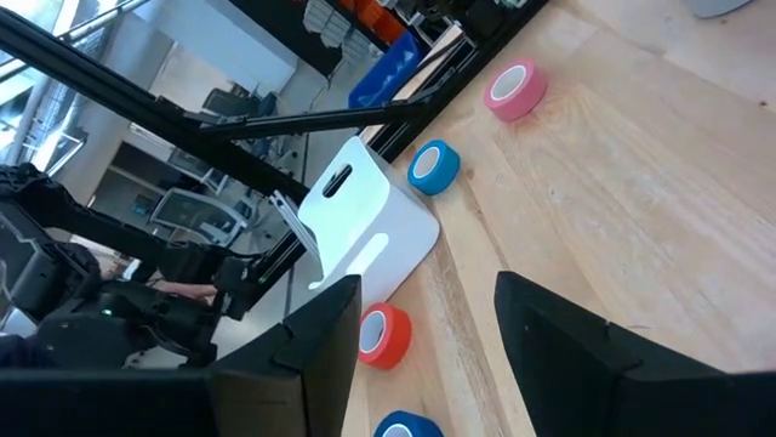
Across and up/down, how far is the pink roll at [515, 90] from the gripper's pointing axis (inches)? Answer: right: 4.5in and up: 1.6in
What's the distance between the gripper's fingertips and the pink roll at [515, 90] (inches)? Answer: 13.2in
